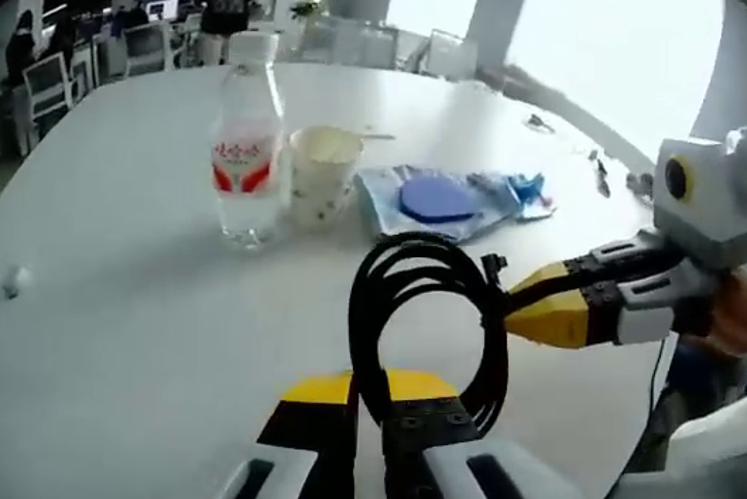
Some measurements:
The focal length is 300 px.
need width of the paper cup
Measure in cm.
5.3 centimetres

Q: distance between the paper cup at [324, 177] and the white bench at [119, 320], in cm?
20.8 centimetres

